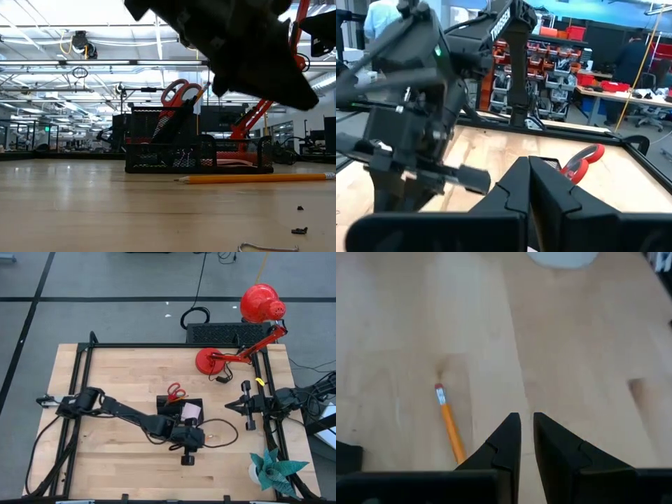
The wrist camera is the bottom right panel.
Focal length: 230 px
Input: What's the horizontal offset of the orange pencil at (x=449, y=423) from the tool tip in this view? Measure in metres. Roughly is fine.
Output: Left by 0.05 metres
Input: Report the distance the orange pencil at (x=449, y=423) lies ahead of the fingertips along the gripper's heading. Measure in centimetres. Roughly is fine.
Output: 6 centimetres
